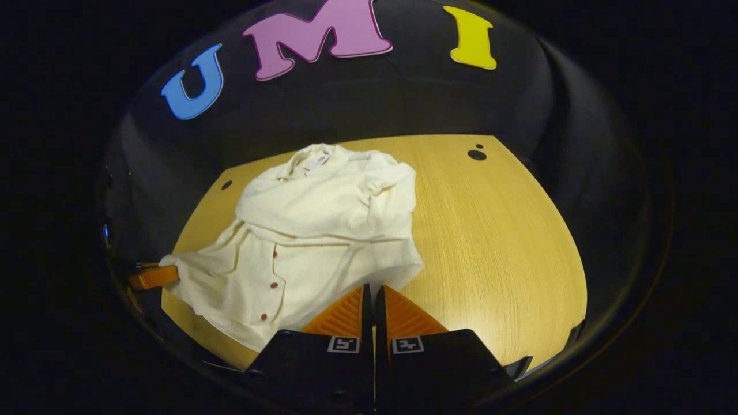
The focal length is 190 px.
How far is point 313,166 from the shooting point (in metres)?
0.479

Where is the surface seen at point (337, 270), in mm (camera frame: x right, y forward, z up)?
(-50, 262, -99)

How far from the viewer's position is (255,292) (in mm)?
243

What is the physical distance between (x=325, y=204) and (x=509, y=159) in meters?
0.522

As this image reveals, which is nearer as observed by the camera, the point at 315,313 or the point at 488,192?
the point at 315,313

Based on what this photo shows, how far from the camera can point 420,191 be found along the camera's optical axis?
37.0cm

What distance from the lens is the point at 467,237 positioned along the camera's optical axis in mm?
279

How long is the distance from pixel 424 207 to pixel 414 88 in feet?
1.227

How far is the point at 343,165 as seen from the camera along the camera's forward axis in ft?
1.515

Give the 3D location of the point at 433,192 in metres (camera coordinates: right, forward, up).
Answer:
(0.129, 0.360, 0.044)

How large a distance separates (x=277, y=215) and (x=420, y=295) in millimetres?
286

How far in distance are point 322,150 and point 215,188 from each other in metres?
0.479

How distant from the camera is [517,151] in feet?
1.805

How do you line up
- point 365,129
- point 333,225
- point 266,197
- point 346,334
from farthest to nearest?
point 365,129, point 266,197, point 333,225, point 346,334

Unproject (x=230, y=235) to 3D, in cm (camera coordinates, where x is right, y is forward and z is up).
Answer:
(-30.8, 32.1, -5.9)

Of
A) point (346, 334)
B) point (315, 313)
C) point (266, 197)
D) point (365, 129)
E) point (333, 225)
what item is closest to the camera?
point (346, 334)

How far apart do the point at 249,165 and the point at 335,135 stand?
0.373 metres

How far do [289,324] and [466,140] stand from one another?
0.688m

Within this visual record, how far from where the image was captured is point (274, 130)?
0.488 m

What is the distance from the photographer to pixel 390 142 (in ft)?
1.745

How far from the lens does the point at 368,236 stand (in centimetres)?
28.2

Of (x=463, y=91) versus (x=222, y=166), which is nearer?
(x=463, y=91)
